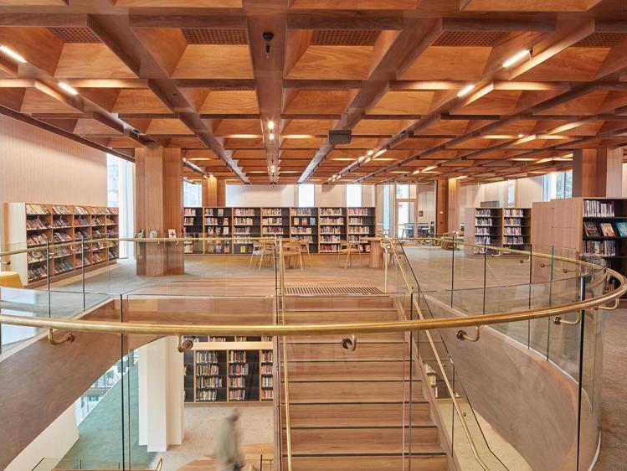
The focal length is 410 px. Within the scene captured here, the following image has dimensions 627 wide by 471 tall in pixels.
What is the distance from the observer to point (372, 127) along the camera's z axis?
711 centimetres

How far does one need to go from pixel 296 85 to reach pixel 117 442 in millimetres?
3805

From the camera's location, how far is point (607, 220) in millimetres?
7938

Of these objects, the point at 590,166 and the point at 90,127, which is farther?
the point at 590,166

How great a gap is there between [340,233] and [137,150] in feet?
24.9

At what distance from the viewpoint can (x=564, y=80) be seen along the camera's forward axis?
457 centimetres

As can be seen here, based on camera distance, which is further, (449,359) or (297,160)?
(297,160)

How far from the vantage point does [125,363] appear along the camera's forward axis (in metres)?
1.98

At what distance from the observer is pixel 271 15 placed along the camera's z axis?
3329 millimetres

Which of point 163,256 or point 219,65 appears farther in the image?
point 163,256

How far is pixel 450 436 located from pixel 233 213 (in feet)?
35.3

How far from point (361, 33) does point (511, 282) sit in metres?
4.33

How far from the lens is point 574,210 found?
784 centimetres

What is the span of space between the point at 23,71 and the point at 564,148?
10.1m

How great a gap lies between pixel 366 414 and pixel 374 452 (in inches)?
19.5

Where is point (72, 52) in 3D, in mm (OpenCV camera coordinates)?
(-2516, -1905, 4097)

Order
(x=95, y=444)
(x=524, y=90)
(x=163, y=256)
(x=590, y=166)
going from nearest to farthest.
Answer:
1. (x=95, y=444)
2. (x=524, y=90)
3. (x=163, y=256)
4. (x=590, y=166)

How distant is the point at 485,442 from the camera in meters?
3.88

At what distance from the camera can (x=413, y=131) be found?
764cm

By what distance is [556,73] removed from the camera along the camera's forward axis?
4536 millimetres

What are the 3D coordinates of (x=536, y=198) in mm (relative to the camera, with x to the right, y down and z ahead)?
(9970, -1676, 19300)

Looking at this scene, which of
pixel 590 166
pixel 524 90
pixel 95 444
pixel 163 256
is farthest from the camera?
pixel 590 166

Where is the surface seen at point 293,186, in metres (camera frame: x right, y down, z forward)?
(-0.97, -2.26, 18.95)
